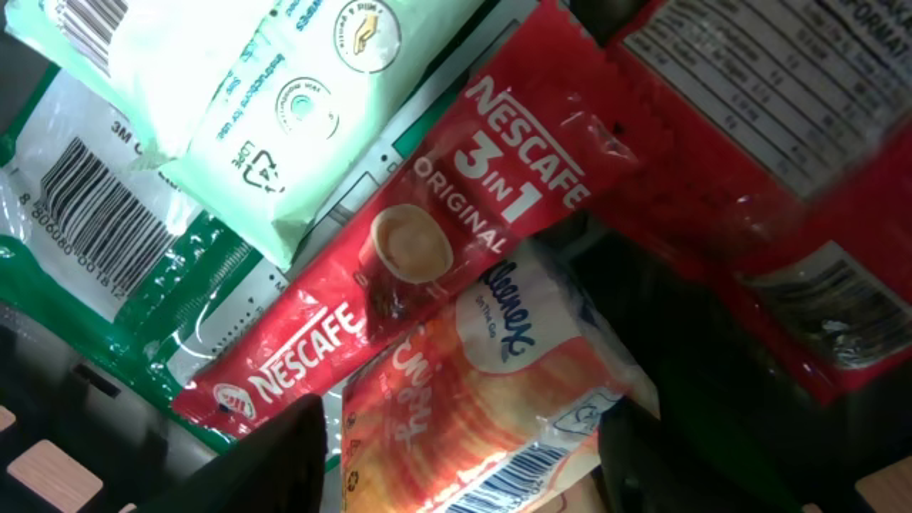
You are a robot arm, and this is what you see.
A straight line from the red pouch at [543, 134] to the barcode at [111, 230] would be 12.2 cm long.
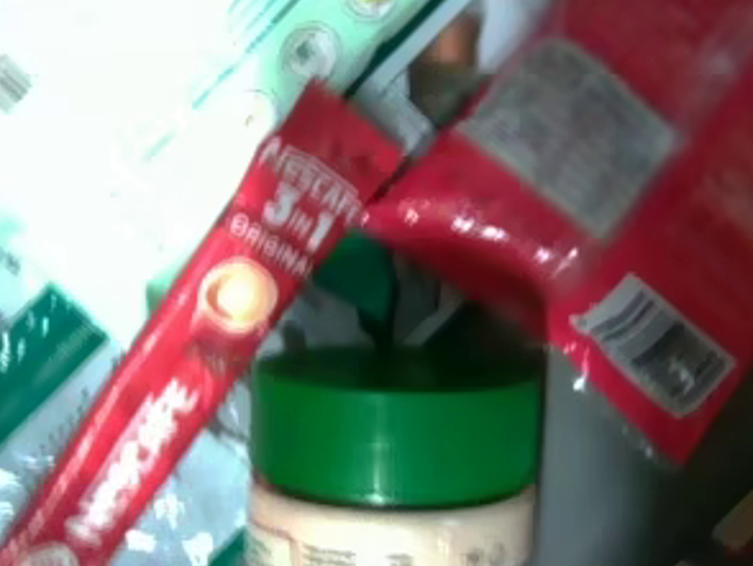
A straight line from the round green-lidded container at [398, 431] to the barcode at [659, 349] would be 8.5 cm long.
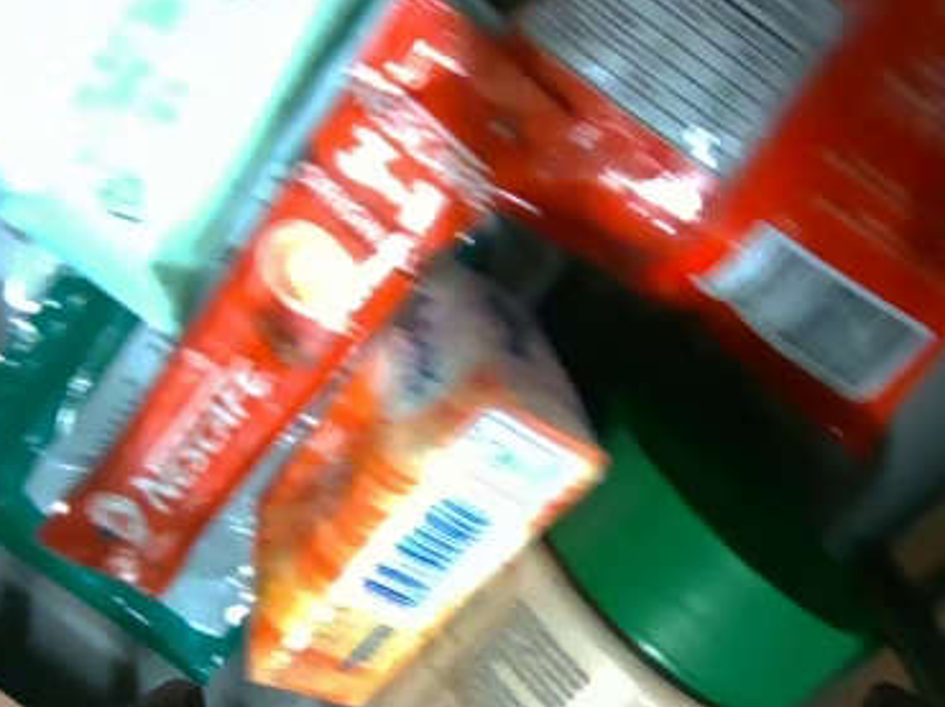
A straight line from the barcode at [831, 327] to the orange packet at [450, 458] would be 7.6 cm long.
